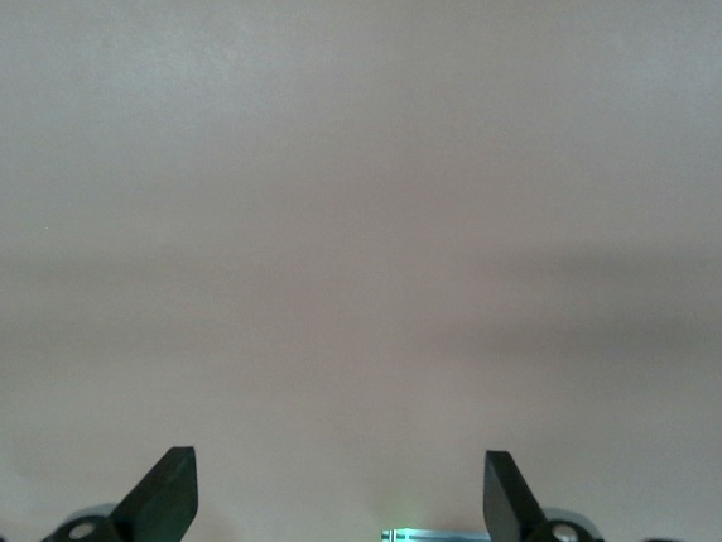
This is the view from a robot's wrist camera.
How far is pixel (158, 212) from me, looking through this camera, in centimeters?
approx. 56.2 cm
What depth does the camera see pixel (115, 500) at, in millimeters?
approx. 681 mm
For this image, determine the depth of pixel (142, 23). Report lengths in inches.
approx. 20.0 in
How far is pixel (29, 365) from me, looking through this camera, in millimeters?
approx. 630 mm
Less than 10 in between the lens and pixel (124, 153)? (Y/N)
N
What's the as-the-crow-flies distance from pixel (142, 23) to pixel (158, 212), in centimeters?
approx. 19.5 cm
